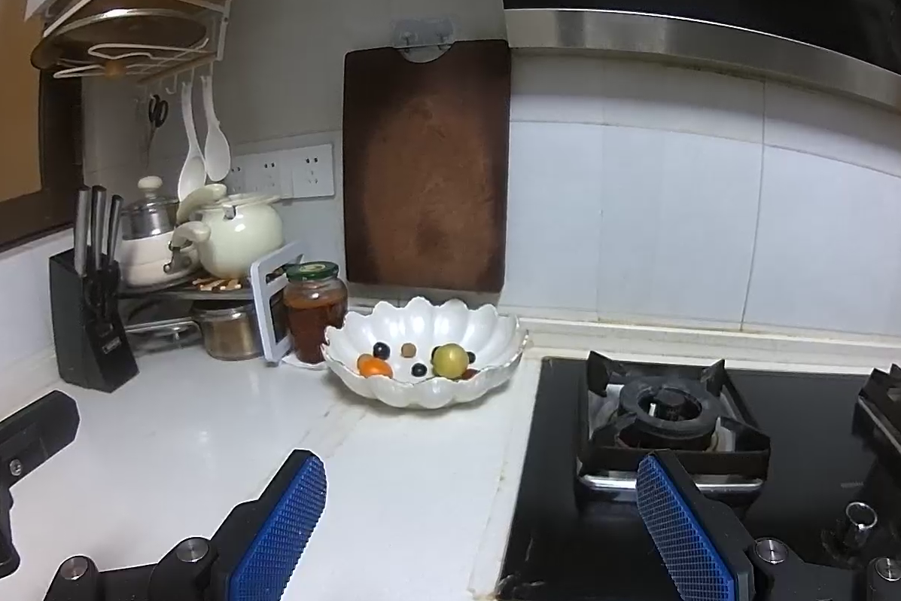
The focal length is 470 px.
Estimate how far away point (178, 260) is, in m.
0.67
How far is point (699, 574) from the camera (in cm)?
7.4
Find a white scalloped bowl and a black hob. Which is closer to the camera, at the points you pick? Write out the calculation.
White scalloped bowl: pixel (497, 340), depth ≈ 69.5 cm
Black hob: pixel (798, 446), depth ≈ 46.0 cm
Depths: 46.0 < 69.5
Closer: black hob
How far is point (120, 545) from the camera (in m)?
0.31
